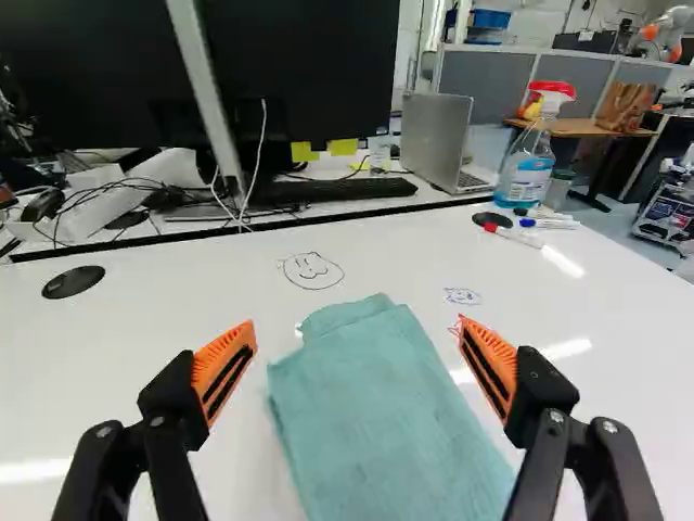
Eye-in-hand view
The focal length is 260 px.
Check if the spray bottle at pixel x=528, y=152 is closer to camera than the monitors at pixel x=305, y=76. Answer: No.
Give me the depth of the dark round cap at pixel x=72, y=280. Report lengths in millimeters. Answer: Approximately 389 mm.
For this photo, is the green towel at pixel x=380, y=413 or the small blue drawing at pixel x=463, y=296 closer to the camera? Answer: The green towel.
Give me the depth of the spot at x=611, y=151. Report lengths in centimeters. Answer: Approximately 258.7 cm.
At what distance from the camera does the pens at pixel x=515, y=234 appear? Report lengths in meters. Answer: Approximately 0.532 m.
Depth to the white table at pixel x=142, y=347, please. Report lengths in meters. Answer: Approximately 0.313 m.
